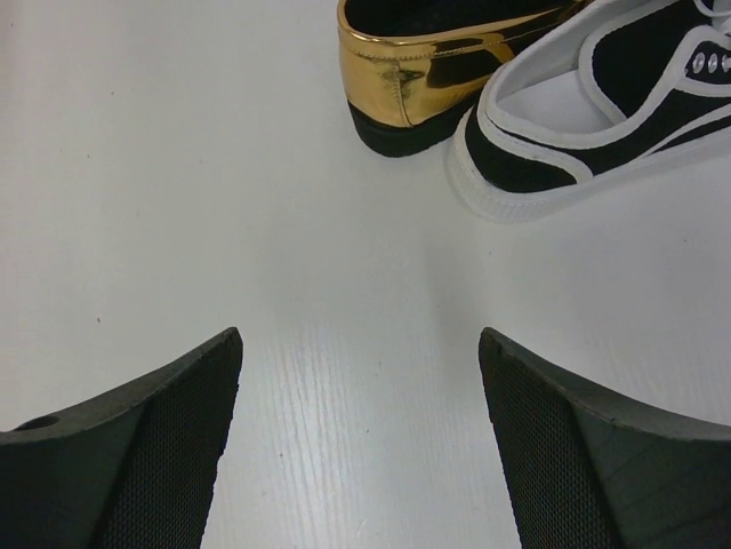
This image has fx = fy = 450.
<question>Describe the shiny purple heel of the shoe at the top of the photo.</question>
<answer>The shiny heel of that shoe is gold, not purple.</answer>
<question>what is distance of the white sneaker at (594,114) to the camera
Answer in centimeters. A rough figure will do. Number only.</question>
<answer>25</answer>
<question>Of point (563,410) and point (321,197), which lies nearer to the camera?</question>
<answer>point (563,410)</answer>
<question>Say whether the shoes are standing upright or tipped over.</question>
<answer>The shoes are standing upright on their soles.</answer>
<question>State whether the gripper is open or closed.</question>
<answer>It is open.</answer>
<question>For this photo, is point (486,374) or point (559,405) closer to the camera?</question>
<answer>point (559,405)</answer>
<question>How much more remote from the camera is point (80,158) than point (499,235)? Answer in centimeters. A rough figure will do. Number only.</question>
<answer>8</answer>
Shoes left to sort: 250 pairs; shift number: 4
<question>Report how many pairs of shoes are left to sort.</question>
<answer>There are 250 pairs of shoes left to sort.</answer>
